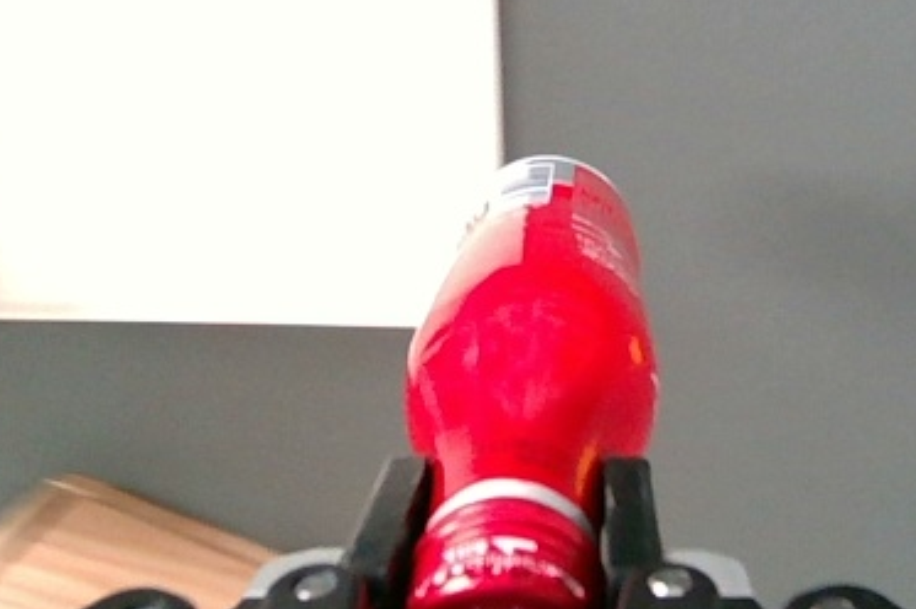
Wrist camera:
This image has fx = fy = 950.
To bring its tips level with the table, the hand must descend 329 mm.
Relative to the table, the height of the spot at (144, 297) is 0 mm.
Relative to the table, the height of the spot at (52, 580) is 55 mm.
